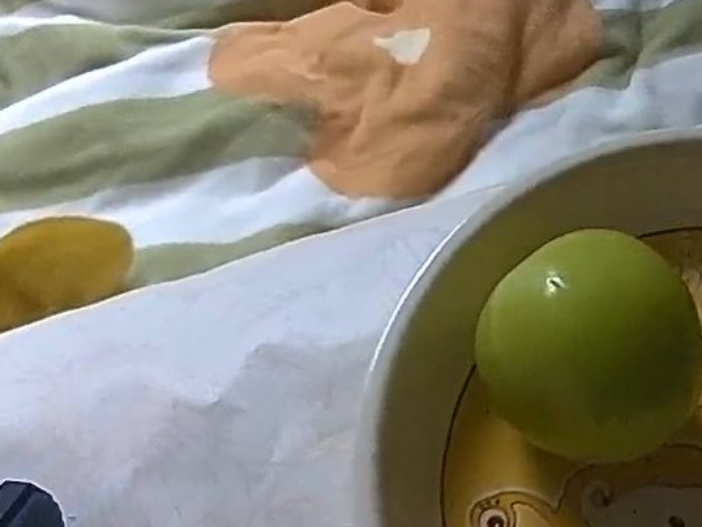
To fit around the green round fruit, the fingers should spread 5.5cm.
